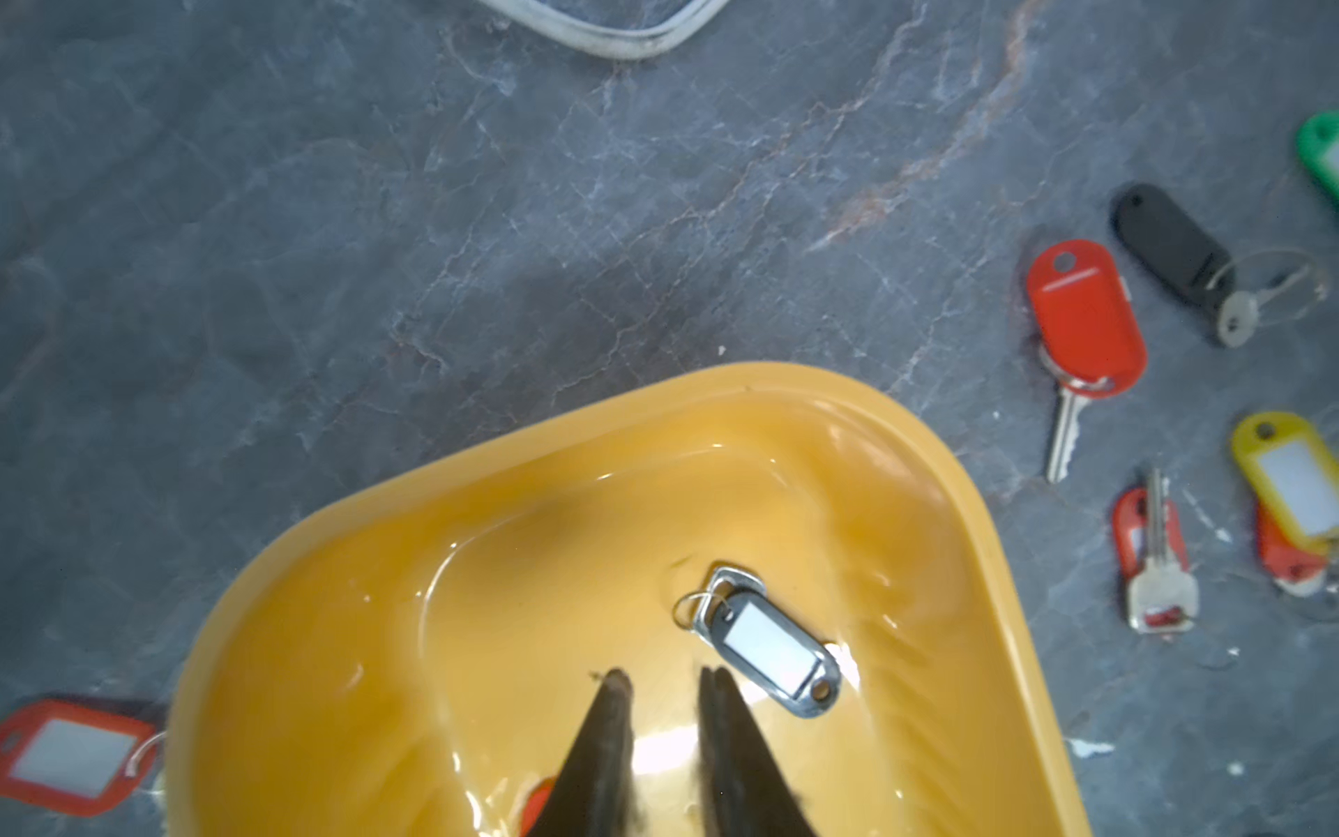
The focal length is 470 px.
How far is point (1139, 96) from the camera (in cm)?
16.2
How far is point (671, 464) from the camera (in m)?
0.15
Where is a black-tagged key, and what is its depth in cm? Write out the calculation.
Position in the image: (1178, 251)
Opposite edges: (1152, 272), (1197, 224)
Span in the image = √((1197 − 1152)² + (272 − 224)²) = 66 px
Physical span ≈ 2.1 cm
Depth = focal length × physical span / span in the image = 470 × 2.1 / 66 = 15.0 cm
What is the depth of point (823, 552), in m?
0.15
